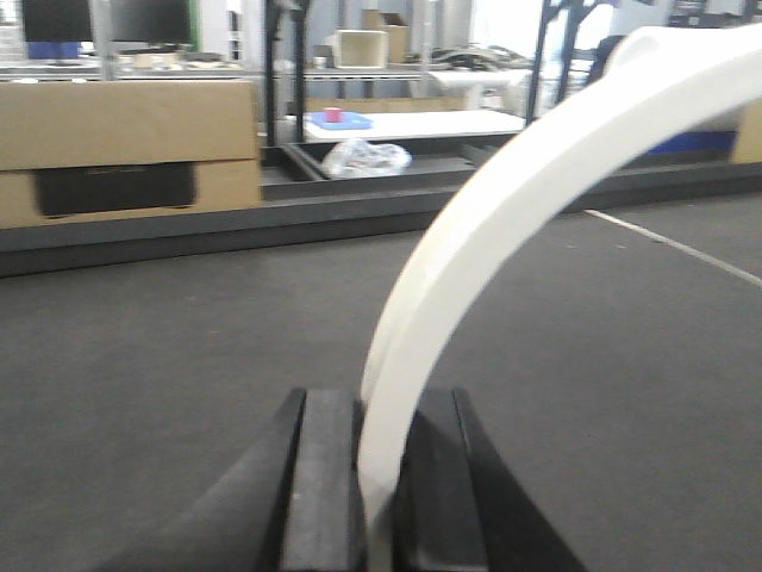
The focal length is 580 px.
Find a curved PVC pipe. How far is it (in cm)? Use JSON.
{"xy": [668, 89], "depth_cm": 7.6}
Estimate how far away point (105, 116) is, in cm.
86.8
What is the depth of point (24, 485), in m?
0.515
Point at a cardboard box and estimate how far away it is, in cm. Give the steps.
Position in the image: (97, 149)
Opposite edges: (126, 81), (130, 217)
Span in the image = √((130 - 126)² + (217 - 81)²) = 136 px
Real span ≈ 20.5 cm
Distance = focal length · real span / span in the image = 580 · 20.5 / 136 = 87.4 cm
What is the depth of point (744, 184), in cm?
141.8
